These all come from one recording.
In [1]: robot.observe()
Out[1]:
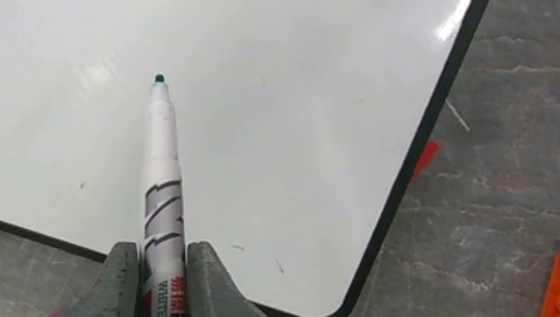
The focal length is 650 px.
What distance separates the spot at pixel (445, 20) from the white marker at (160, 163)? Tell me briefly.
roughly 151 millimetres

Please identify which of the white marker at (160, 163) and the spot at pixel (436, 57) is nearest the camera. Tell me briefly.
Should be the white marker at (160, 163).

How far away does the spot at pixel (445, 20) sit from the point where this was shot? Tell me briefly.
Somewhere near 260 millimetres.

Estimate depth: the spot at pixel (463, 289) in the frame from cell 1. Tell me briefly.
Approximately 365 millimetres.

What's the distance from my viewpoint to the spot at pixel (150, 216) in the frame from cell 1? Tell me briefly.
Somewhere near 142 millimetres.

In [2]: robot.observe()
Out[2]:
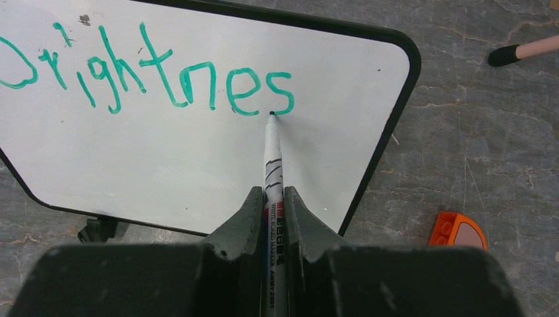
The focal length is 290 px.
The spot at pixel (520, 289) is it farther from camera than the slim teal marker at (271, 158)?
Yes.

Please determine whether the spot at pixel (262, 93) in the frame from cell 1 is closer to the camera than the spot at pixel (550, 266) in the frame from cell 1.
Yes.

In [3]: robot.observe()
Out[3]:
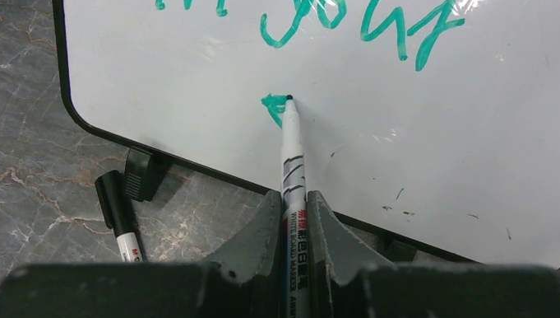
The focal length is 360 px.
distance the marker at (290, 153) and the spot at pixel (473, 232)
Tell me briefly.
My estimate is 113 millimetres.

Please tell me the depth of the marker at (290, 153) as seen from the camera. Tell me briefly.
151 millimetres.

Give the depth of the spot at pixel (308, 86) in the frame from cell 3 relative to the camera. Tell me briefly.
171 millimetres, roughly.

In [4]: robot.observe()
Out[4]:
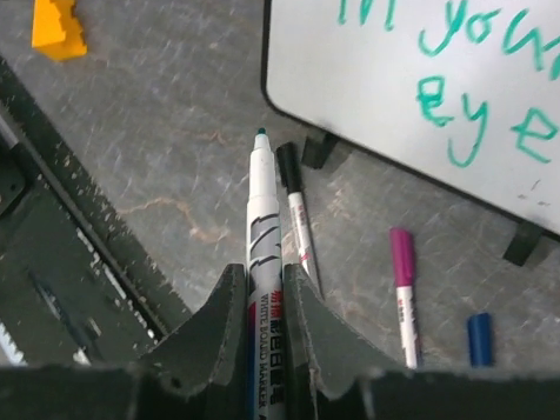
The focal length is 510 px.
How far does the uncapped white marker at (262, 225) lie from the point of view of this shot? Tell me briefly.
About 147 millimetres.

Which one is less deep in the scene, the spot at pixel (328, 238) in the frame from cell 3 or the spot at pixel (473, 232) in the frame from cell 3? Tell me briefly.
It's the spot at pixel (328, 238) in the frame from cell 3.

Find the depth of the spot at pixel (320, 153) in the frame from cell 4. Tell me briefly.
It's about 368 millimetres away.

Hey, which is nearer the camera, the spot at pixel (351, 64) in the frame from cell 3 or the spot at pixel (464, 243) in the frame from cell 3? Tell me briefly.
That would be the spot at pixel (351, 64) in the frame from cell 3.

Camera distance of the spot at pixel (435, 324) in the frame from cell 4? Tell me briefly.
It's about 344 millimetres away.

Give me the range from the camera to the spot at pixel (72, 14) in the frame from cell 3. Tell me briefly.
185 millimetres or so.

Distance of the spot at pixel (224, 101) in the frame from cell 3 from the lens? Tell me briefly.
I'd say 186 millimetres.

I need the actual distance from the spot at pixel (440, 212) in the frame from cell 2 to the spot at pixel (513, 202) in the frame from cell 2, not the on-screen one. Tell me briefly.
Somewhere around 82 millimetres.

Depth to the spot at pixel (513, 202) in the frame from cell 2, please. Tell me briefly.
The camera is 302 millimetres from the spot at pixel (513, 202) in the frame from cell 2.

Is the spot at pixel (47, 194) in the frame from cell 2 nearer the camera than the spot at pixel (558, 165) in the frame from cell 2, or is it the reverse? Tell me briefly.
The spot at pixel (47, 194) in the frame from cell 2.

